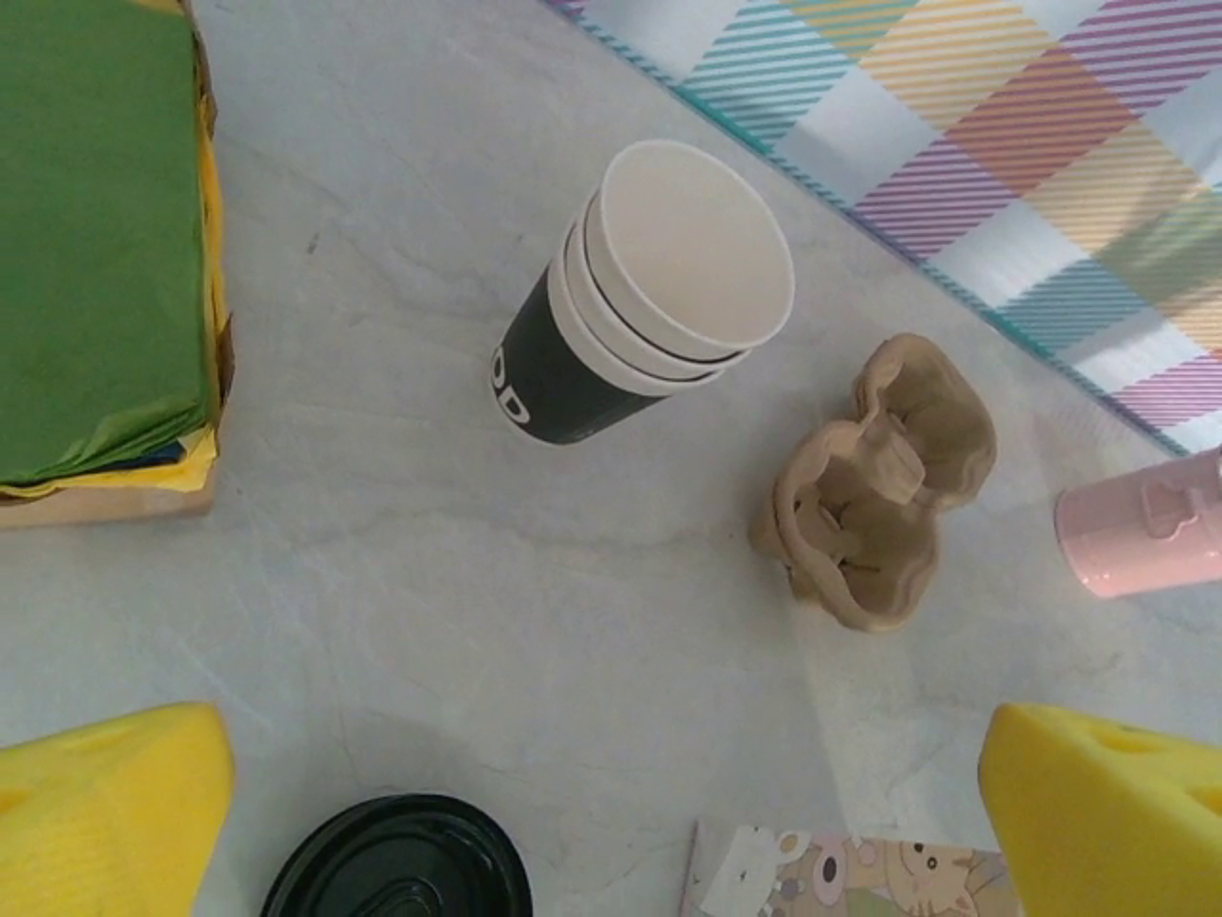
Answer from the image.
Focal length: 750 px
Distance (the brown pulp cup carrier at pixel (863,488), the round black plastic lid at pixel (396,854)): 12.3 inches.
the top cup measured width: 3.3 inches.
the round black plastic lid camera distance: 10.5 inches.
